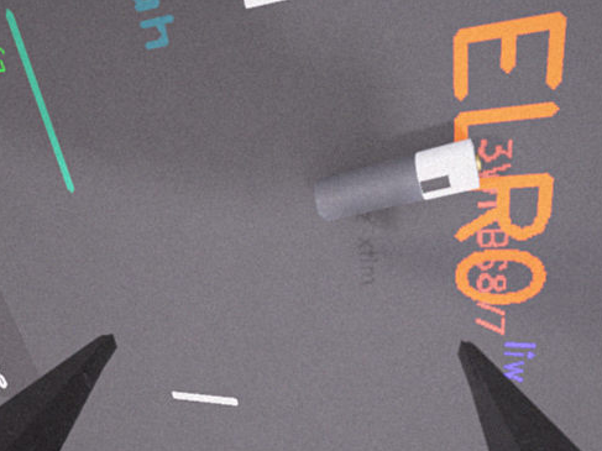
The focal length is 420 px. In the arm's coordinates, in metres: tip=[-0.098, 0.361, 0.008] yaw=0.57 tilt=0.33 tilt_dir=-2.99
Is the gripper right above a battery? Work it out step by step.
Battery: at (398, 181)
Going straight down, the gripper lands at: (345, 266)
Offset right in the image ≈ 0.020 m
Offset up in the image ≈ 0.036 m
Image right, in the arm's axes = (cos(yaw), sin(yaw)) = (cos(0.57), sin(0.57)) = (0.842, 0.540)
Image up, in the arm's axes = (-sin(yaw), cos(yaw)) = (-0.540, 0.842)
Move = offset right · image right + offset up · image up = 0.020 · (0.842, 0.540) + 0.036 · (-0.540, 0.842) = (-0.003, 0.041) m
Target = tip + move = (-0.098, 0.361) + (-0.003, 0.041) = (-0.101, 0.402) m
Length of the move = √((-0.003)² + 0.041²) = 0.041 m
Lined up (within 0.02 m)? 0.041 ≥ 0.02, so no
